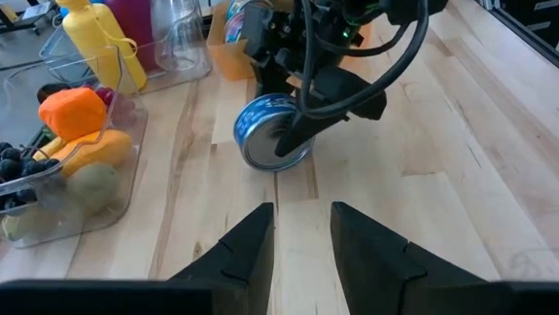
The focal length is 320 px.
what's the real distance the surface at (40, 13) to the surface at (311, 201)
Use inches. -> roughly 194.8in
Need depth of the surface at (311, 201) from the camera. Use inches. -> 12.9in from the camera.
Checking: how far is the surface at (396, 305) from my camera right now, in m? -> Around 0.062m.
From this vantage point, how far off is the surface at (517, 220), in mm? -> Somewhere near 273mm.
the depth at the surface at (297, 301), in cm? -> 26.1cm from the camera.
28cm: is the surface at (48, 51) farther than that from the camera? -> yes
